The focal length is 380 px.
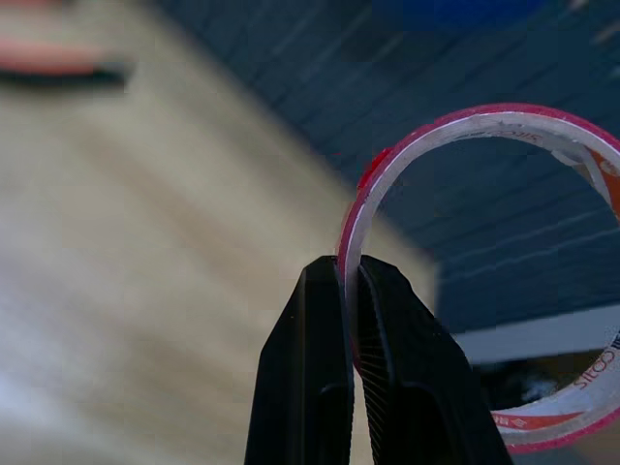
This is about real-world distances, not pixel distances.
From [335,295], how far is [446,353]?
0.022 meters

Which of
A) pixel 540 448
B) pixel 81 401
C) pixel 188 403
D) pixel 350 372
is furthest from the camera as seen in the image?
pixel 188 403

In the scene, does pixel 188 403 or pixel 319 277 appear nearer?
pixel 319 277

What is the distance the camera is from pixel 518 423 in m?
0.092

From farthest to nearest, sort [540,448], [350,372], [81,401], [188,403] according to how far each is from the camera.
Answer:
1. [188,403]
2. [81,401]
3. [540,448]
4. [350,372]

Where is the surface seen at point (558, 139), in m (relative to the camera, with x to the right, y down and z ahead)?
(0.059, -0.022, 0.088)

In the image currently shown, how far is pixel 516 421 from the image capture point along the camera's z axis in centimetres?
9.3

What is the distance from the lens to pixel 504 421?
0.306 ft

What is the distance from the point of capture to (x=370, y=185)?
8.3 cm

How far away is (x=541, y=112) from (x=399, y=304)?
0.055 meters

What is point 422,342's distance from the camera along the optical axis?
0.064m

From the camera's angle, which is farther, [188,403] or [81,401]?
[188,403]

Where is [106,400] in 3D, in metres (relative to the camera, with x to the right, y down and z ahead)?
(-0.096, 0.081, 0.182)

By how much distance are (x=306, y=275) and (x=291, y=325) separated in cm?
1.4

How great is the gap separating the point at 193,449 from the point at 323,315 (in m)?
0.174

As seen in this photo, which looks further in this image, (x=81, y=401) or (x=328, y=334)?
(x=81, y=401)

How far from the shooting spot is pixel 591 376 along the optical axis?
93 mm

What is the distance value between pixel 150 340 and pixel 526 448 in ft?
0.582

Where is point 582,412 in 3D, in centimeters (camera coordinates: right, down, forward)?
(6.5, 4.2, 8.9)

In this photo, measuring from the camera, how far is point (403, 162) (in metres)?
0.084

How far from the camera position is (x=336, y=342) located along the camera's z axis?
0.064m

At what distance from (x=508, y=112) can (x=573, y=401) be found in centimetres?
7.1

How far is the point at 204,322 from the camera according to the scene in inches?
8.93
